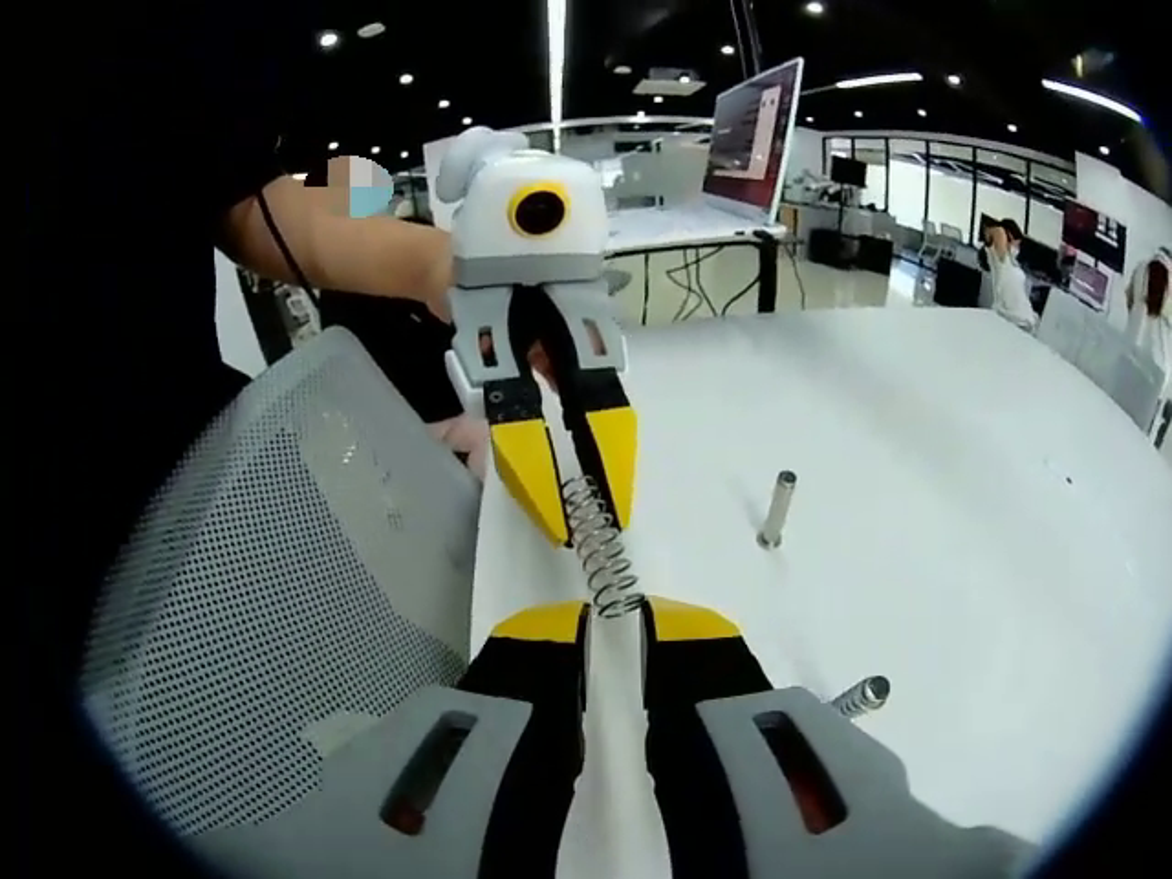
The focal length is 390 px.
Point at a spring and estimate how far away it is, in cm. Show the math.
Pixel: (596, 539)
Edges: (577, 554), (620, 538)
Span in the image = √((620 − 577)² + (554 − 538)²) = 46 px
Real span ≈ 1.6 cm
Distance from the camera = focal length × real span ÷ span in the image = 390 × 1.6 ÷ 46 = 13.6 cm
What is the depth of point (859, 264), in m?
3.76
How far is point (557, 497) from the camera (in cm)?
13.5
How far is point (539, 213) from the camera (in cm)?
15.0
